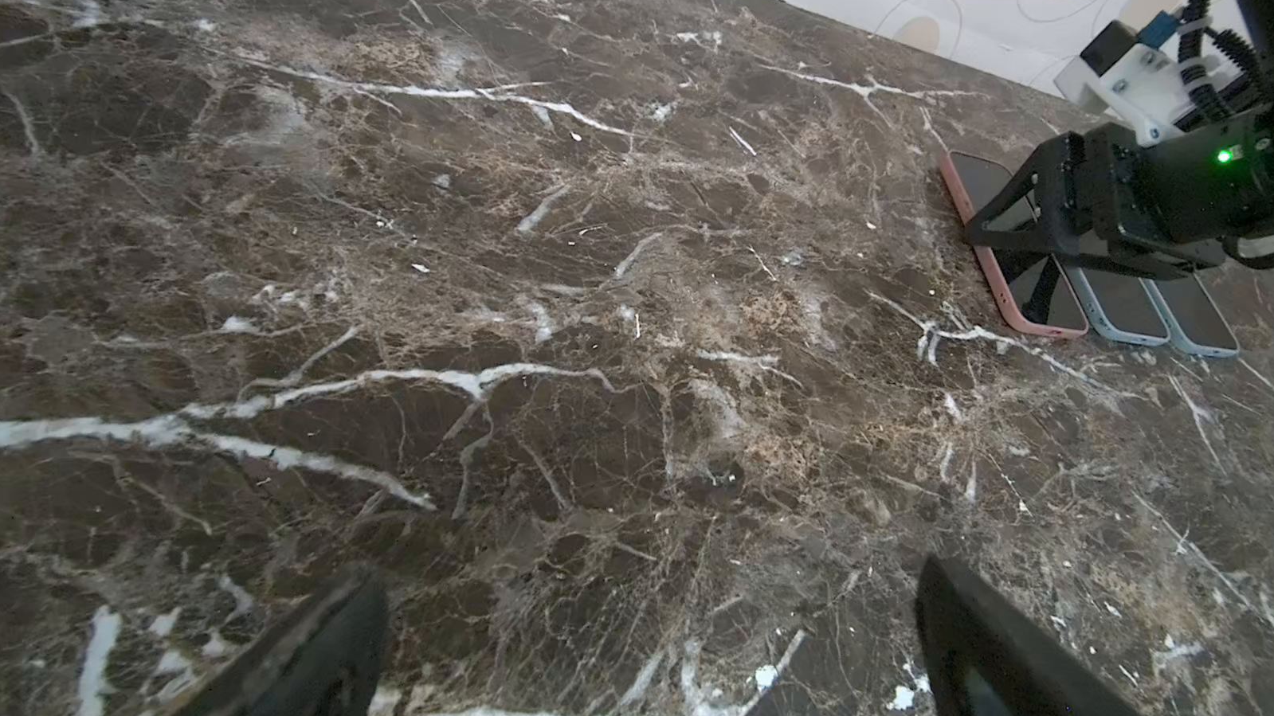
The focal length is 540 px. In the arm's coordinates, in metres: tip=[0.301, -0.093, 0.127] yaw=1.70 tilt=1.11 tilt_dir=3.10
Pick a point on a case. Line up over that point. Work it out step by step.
Case: pixel (1040, 287)
Spot straight below the gripper: (535, 647)
Offset right in the image ≈ 0.325 m
Offset up in the image ≈ 0.202 m
Image right, in the arm's axes = (cos(yaw), sin(yaw)) = (cos(1.70), sin(1.70)) = (-0.129, 0.992)
Image up, in the arm's axes = (-sin(yaw), cos(yaw)) = (-0.992, -0.129)
Move = offset right · image right + offset up · image up = 0.325 · (-0.129, 0.992) + 0.202 · (-0.992, -0.129) = (-0.242, 0.296) m
Target = tip + move = (0.301, -0.093) + (-0.242, 0.296) = (0.059, 0.203) m
Distance to move = √((-0.242)² + 0.296²) = 0.382 m
Lined up already (within 0.02 m)? 0.382 ≥ 0.02, so no
